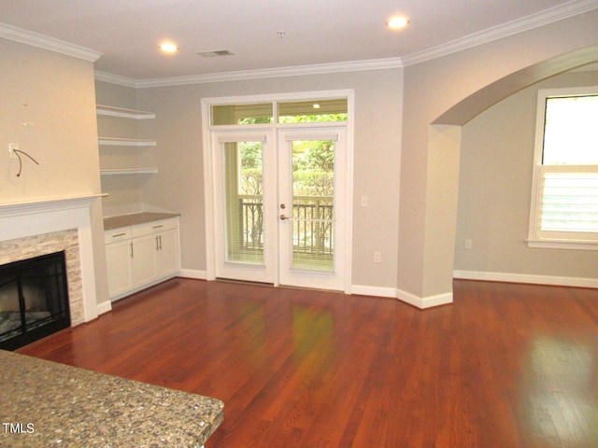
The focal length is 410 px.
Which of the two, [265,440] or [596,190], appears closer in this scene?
[265,440]

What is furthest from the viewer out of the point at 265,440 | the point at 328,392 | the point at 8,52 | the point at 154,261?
the point at 154,261

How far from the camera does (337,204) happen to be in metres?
4.86

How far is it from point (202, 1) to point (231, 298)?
124 inches

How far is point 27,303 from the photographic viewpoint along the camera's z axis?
3625 millimetres

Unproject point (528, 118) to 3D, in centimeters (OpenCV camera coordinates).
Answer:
(283, -131, 505)

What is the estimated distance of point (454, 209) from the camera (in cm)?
441

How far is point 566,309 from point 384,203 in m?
2.23

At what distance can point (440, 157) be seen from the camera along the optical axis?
4219mm

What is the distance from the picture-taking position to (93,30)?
11.0 feet

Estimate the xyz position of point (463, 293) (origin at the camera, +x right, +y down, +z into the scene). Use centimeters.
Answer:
(198, 84, 492)

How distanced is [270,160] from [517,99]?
3138 millimetres

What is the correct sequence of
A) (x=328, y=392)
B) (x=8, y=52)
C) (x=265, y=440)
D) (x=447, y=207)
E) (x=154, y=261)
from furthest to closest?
(x=154, y=261)
(x=447, y=207)
(x=8, y=52)
(x=328, y=392)
(x=265, y=440)

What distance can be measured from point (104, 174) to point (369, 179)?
3.14 m

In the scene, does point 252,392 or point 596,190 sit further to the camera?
point 596,190

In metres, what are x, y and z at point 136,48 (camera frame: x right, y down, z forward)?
(-1.53, -1.67, 3.88)

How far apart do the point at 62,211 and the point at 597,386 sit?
454 cm

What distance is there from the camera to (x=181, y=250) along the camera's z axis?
5598mm

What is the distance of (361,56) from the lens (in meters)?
4.26

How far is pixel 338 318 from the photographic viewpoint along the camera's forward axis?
4168 mm

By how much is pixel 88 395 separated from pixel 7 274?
300cm

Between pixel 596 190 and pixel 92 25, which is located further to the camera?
pixel 596 190

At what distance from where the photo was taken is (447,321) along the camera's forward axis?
4070mm
